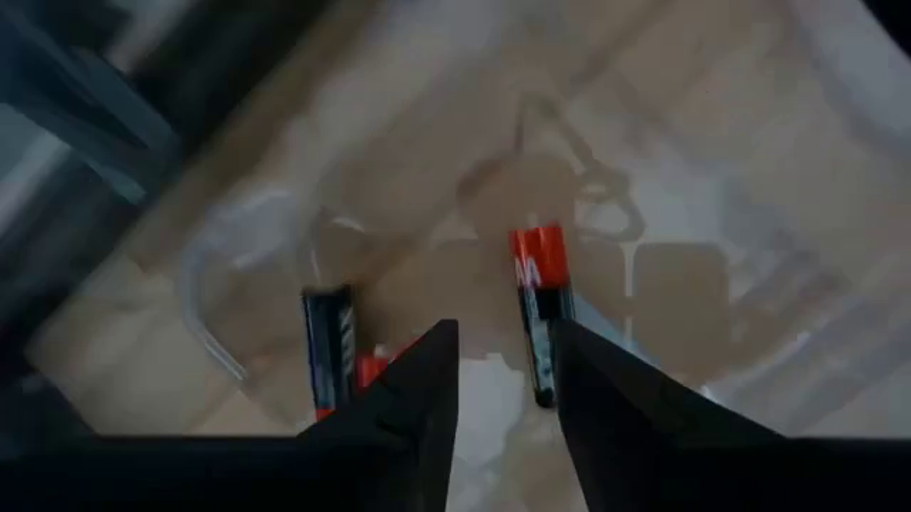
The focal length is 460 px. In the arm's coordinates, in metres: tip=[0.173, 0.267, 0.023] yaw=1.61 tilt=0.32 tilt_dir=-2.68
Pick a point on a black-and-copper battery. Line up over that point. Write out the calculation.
Black-and-copper battery: at (538, 251)
Spot straight below the gripper: (505, 320)
Error right in the picture ≈ 0.009 m
Error up in the picture ≈ 0.021 m
Picture right, in the arm's axes = (cos(yaw), sin(yaw)) = (cos(1.61), sin(1.61)) = (-0.039, 0.999)
Picture up, in the arm's axes = (-sin(yaw), cos(yaw)) = (-0.999, -0.039)
Move = error right × picture right + error up × picture up = 0.009 × (-0.039, 0.999) + 0.021 × (-0.999, -0.039) = (-0.021, 0.008) m
New position = tip + move = (0.173, 0.267) + (-0.021, 0.008) = (0.152, 0.275) m
Length of the move = √((-0.021)² + 0.008²) = 0.022 m
Lined up before moving (within 0.02 m)? 0.022 ≥ 0.02, so no
